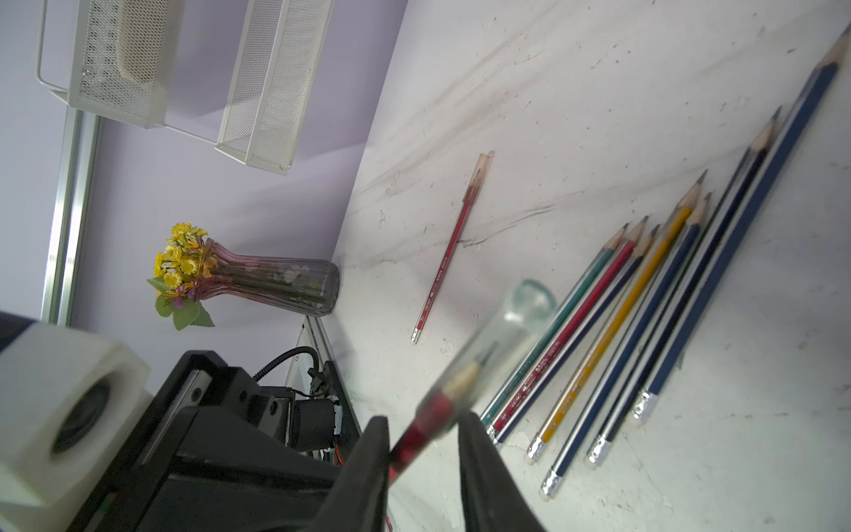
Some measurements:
Operator: How far do the fingertips need to slide left or right to match up with the red pencil seen at (486, 158) (centimeters)?
Robot: 6.1 right
Operator: Tell me the distance between the camera and the red pencil seen at (486, 158). (Unit: centimeters)
Robot: 28.8
